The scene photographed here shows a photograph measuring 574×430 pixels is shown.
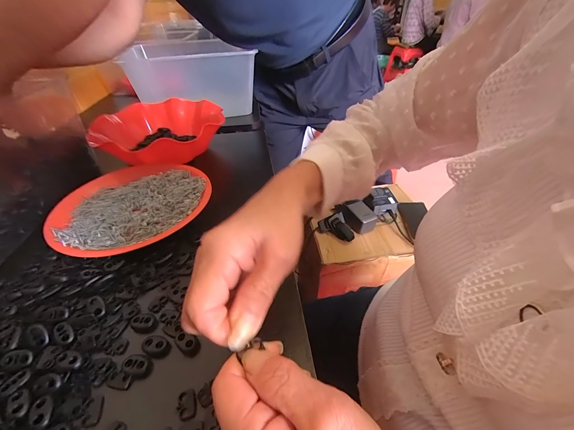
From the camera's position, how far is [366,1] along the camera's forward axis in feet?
1.947

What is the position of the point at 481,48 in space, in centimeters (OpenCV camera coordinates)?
(16.1, -13.8, 21.1)

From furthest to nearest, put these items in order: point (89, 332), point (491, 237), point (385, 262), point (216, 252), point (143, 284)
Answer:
point (385, 262) > point (143, 284) > point (89, 332) > point (491, 237) > point (216, 252)

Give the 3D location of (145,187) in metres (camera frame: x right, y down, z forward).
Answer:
(-0.211, -0.041, 0.381)

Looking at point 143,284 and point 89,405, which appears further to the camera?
point 143,284

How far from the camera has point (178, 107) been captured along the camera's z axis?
1.809 feet

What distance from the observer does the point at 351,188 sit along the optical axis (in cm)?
29.1

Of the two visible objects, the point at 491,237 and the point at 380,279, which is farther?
the point at 380,279

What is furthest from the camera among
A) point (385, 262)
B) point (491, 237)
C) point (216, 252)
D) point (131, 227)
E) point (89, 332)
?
point (385, 262)

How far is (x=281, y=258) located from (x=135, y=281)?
0.607 ft

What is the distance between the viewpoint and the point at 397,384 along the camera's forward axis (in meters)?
0.257

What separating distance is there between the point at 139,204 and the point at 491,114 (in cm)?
40.6

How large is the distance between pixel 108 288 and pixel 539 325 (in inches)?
13.33

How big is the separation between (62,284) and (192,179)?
0.197m

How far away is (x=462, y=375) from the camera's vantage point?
169 mm

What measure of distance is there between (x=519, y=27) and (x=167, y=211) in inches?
15.34

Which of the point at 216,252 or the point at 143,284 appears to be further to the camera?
the point at 143,284

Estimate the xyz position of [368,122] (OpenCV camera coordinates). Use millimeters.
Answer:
(96, -109, 302)

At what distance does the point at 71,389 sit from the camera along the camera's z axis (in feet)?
0.628

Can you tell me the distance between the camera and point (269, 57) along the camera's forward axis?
0.603 metres

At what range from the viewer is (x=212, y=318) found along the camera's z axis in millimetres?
151

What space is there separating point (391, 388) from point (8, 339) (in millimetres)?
351

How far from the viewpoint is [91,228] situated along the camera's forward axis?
319mm
